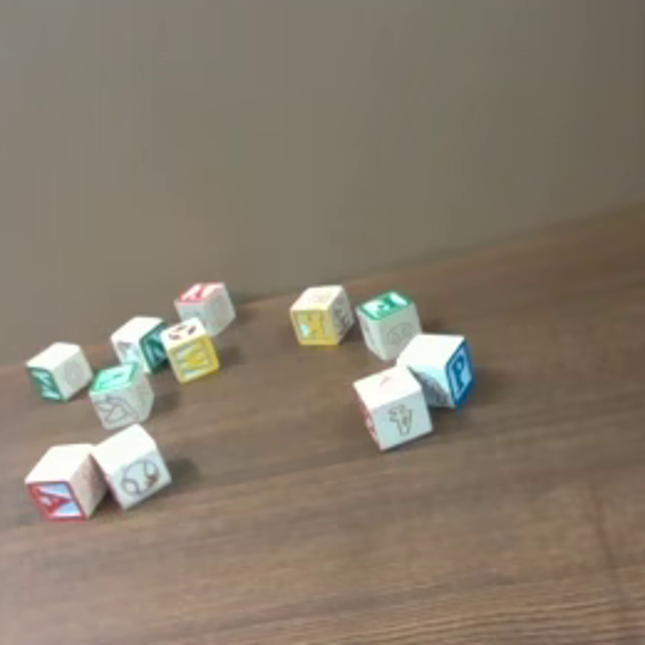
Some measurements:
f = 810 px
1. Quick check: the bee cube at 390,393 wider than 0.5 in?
Yes
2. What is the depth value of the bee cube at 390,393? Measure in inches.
Maybe 16.7 in.
